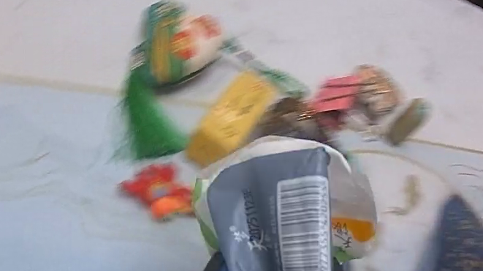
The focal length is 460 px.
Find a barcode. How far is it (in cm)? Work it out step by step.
Pixel: (303, 199)
Edges: (279, 235), (330, 232)
Size in pixels = sqrt((330 - 279)^2 + (235 - 232)^2) = 51 px
Physical size: about 1.4 cm
Depth = focal length * physical size / size in pixels = 460 * 1.4 / 51 = 12.6 cm
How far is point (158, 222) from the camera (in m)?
0.289
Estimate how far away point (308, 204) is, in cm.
12.5
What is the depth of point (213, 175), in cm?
15.0
